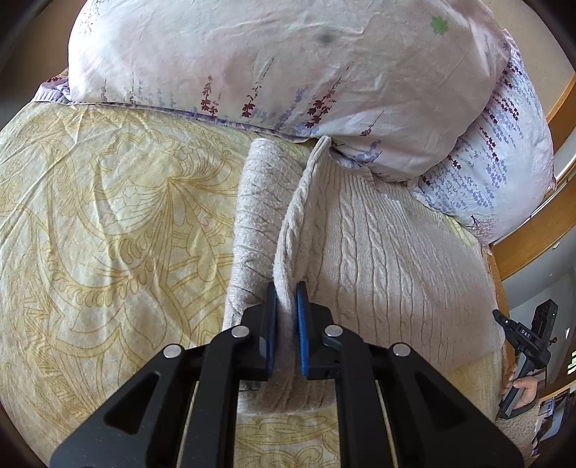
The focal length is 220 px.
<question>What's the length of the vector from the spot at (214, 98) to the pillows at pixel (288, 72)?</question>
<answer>Approx. 6.7cm.</answer>
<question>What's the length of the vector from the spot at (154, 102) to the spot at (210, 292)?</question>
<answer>Approx. 18.1cm.</answer>
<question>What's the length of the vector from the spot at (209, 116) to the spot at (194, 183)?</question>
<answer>Approx. 9.4cm.</answer>
